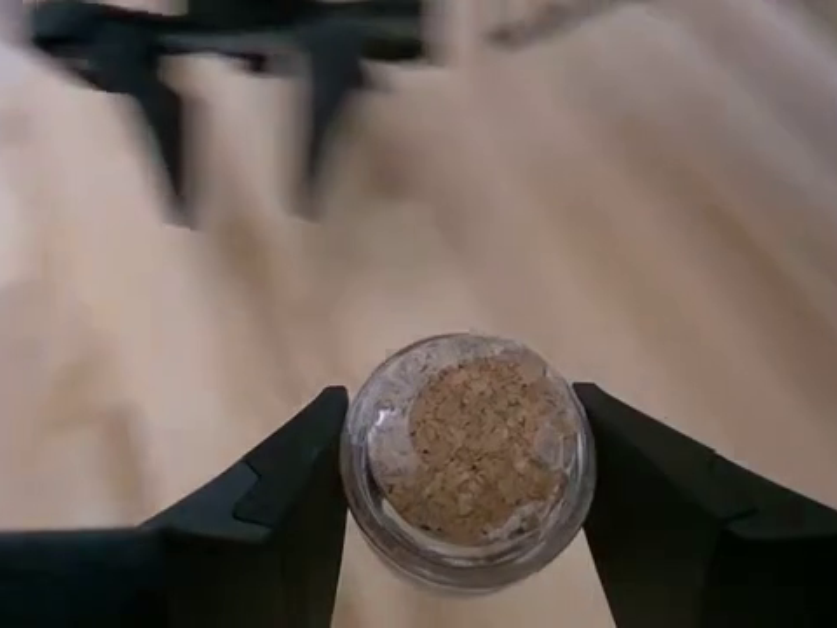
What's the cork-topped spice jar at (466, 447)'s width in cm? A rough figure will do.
4 cm.
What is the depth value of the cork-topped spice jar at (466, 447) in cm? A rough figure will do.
8 cm.
